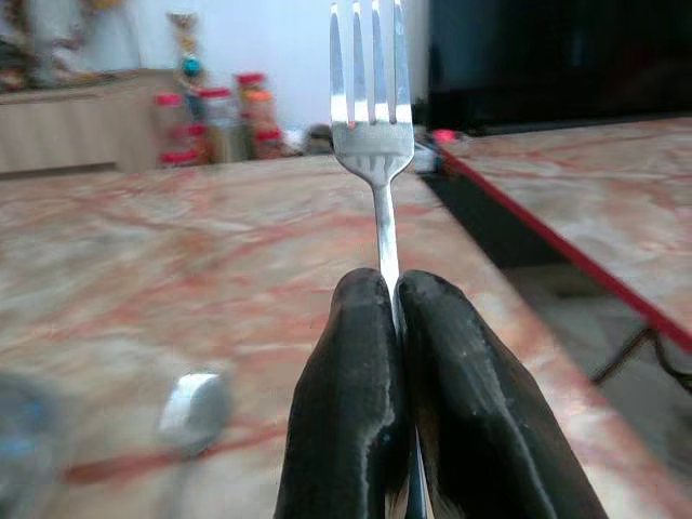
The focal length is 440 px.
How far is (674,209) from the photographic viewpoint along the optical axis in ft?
1.80

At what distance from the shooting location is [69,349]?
1.221 feet

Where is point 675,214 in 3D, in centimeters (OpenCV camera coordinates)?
(41.0, -5.2, 53.5)

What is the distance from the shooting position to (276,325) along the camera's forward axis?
38.5 cm

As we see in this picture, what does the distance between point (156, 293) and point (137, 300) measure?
0.02m

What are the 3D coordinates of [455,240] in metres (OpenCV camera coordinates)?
(0.130, -0.019, 0.511)

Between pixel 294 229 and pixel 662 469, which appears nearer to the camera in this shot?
pixel 662 469

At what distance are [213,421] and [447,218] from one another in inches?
15.65

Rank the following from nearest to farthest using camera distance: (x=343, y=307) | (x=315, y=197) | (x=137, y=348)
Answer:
1. (x=343, y=307)
2. (x=137, y=348)
3. (x=315, y=197)

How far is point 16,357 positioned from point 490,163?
2.452 feet

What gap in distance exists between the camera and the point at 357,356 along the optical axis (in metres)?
0.07

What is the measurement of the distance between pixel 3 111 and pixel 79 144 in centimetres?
15.3

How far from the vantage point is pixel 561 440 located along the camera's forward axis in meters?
0.06

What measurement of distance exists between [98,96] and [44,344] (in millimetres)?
763

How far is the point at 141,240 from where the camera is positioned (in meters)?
0.58

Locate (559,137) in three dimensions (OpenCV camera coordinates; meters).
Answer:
(0.462, -0.255, 0.929)

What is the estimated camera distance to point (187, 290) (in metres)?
0.45

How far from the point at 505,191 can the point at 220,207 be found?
439mm

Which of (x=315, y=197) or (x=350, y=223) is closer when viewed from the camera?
(x=350, y=223)

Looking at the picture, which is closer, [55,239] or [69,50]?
[55,239]

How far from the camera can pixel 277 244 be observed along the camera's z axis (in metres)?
0.54

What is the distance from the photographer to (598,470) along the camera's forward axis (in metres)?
0.24

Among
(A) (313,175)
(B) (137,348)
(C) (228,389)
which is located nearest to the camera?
(C) (228,389)
